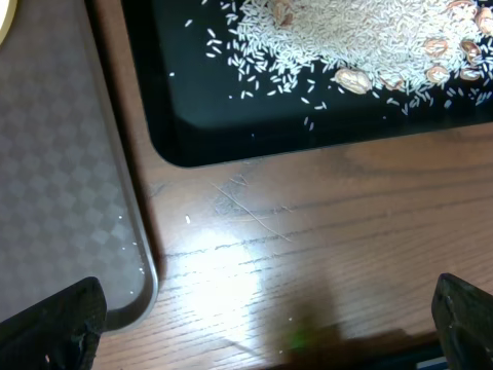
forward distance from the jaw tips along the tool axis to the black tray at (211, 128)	18.2 cm
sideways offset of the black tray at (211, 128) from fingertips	Left by 4.1 cm
